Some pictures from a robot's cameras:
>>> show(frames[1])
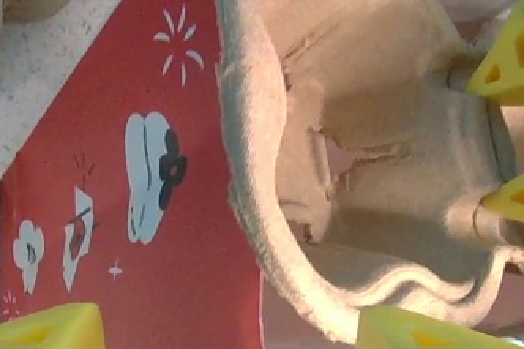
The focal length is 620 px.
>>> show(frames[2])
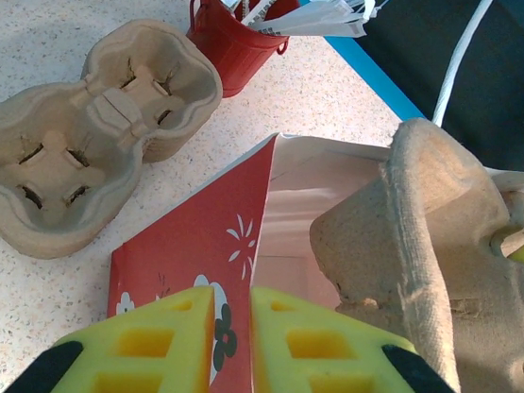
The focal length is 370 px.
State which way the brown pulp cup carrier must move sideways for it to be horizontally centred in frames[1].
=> left
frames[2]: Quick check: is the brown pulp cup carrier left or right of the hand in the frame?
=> left
